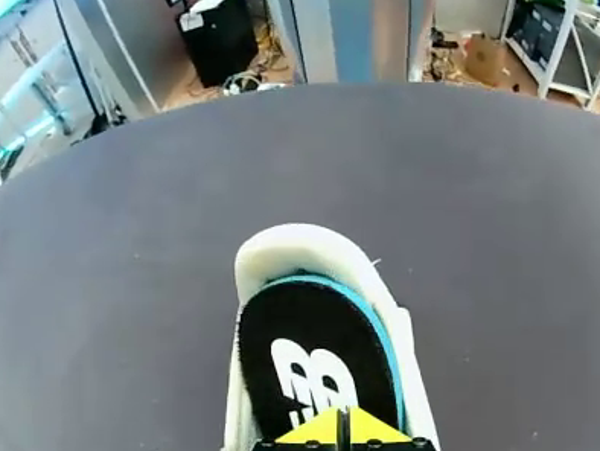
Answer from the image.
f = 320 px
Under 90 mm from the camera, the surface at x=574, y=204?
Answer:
nope
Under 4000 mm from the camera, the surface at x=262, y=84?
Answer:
yep
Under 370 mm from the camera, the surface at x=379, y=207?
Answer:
yep
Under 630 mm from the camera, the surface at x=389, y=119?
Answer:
yep
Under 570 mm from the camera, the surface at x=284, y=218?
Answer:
yep
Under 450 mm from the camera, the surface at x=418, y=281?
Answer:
yep
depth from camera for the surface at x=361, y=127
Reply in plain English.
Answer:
Looks like 303 mm.
